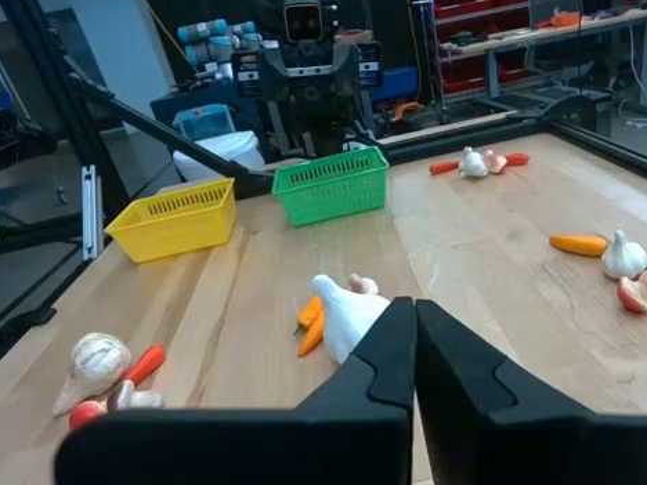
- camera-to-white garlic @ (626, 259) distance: 36 cm
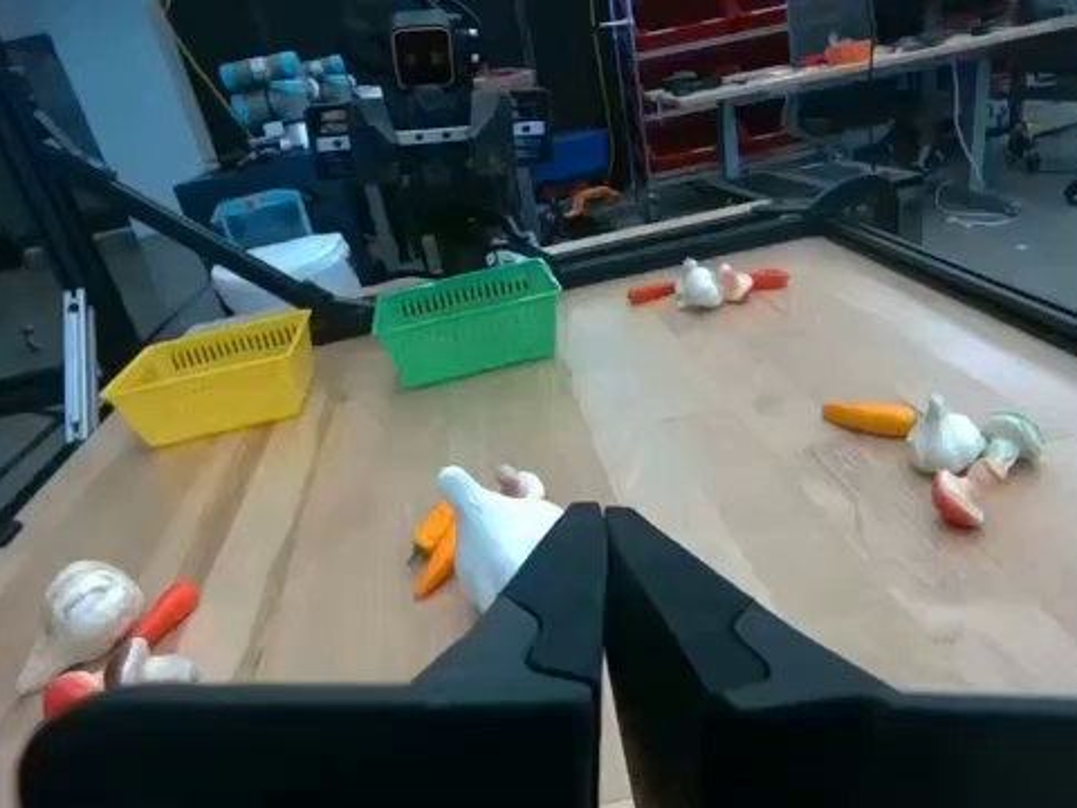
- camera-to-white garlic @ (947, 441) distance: 36 cm
